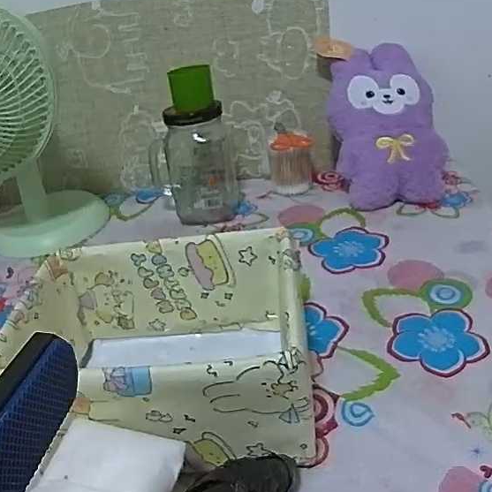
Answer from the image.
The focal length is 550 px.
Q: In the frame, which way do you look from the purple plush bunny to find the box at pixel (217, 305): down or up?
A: down
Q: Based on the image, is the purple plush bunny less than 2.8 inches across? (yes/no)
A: no
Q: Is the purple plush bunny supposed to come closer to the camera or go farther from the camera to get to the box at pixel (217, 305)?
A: closer
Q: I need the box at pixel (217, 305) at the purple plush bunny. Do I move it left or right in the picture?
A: right
